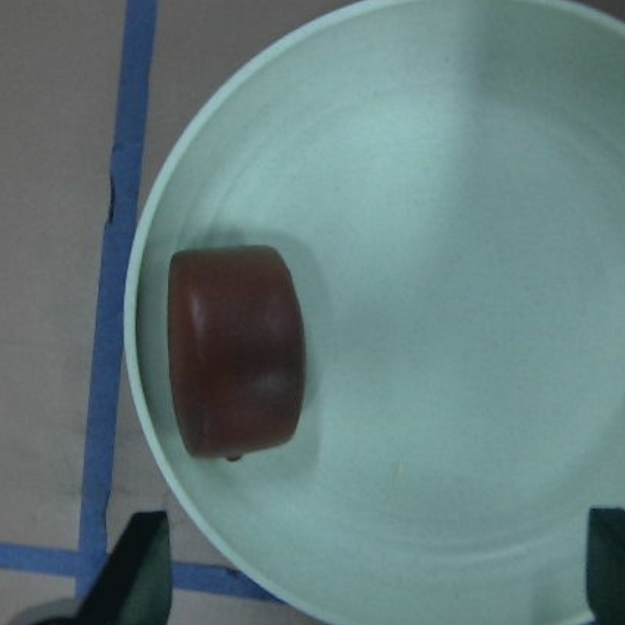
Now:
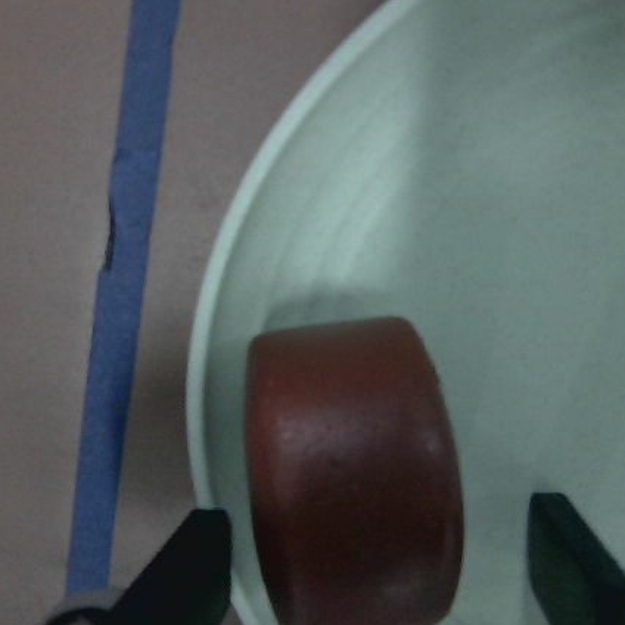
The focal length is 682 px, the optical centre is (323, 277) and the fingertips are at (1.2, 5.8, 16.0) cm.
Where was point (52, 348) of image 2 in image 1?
[75, 277]
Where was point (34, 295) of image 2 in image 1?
[63, 242]
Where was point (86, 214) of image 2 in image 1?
[95, 186]
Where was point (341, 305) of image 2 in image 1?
[230, 238]
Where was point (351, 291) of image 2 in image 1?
[237, 229]
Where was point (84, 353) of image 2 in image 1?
[96, 279]
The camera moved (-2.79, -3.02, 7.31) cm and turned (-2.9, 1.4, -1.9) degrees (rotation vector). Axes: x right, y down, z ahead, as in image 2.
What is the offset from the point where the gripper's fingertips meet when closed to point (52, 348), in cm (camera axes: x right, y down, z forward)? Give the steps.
Same point in image 1: (75, 277)
Lens distortion: small
Corrected for the turn = (75, 277) rotated by (2.9, -1.4, 1.9) degrees = (56, 234)
Parallax in y = 234 - 348 = -114 px
Pixels from centre = 234 - 277 = -43 px
Depth = (focal length * move down - pixels from centre * move ahead) / parallax = (682 * (-3.02) - (-43) * 7.31) / (-114) = (-2059.64 - (-314.33)) / (-114) = -1745.31 / (-114) = 15.3 cm
Right of the camera = (x - centre x) * depth / focal length = (52 - 323) * 15.3 / 682 = -6.1 cm
Down from the camera = (y - centre y) * depth / focal length = (348 - 277) * 15.3 / 682 = 1.6 cm
Offset = (right, down, depth) - fingertips = (-6.1, 1.6, 15.3) - (1.2, 5.8, 16.0) = (-7.3, -4.2, -0.7) cm
Is that point where the fingertips would close? no
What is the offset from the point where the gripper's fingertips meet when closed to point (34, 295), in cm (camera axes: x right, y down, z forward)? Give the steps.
Same point in image 1: (63, 242)
Lens distortion: small
Corrected for the turn = (63, 242) rotated by (2.9, -1.4, 1.9) degrees = (44, 198)
Parallax in y = 198 - 295 = -97 px
Pixels from centre = 198 - 277 = -79 px
Depth = (focal length * move down - pixels from centre * move ahead) / parallax = (682 * (-3.02) - (-79) * 7.31) / (-97) = (-2059.64 - (-577.49)) / (-97) = -1482.15 / (-97) = 15.3 cm
Right of the camera = (x - centre x) * depth / focal length = (34 - 323) * 15.3 / 682 = -6.5 cm
Down from the camera = (y - centre y) * depth / focal length = (295 - 277) * 15.3 / 682 = 0.4 cm
Offset = (right, down, depth) - fingertips = (-6.5, 0.4, 15.3) - (1.2, 5.8, 16.0) = (-7.7, -5.4, -0.7) cm
Is that point where the fingertips would close? no
